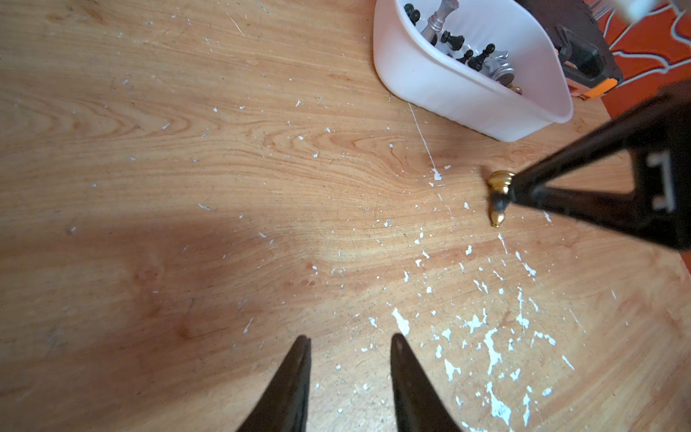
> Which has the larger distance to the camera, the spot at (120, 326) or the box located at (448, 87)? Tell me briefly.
Probably the box located at (448, 87).
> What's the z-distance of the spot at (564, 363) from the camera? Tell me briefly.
Looks like 243 mm.
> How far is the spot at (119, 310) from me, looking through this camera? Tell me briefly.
The camera is 125 mm from the spot at (119, 310).
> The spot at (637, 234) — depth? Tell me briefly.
That's 128 mm.
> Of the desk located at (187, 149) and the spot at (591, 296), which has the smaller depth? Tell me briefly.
Closer: the desk located at (187, 149)
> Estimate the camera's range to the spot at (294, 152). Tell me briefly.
I'd say 193 mm.
